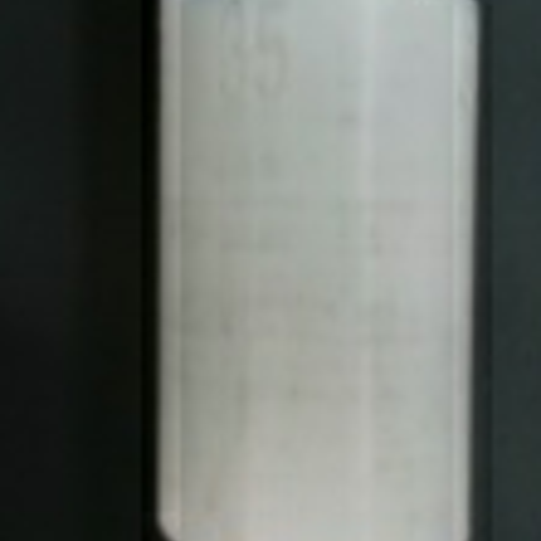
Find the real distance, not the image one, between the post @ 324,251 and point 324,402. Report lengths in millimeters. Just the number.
9

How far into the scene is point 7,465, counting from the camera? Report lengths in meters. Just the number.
0.123

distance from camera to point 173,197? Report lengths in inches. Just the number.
3.7

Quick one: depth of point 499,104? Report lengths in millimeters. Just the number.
130

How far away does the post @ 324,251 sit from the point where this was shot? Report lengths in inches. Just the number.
3.4

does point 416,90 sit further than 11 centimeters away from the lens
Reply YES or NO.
NO

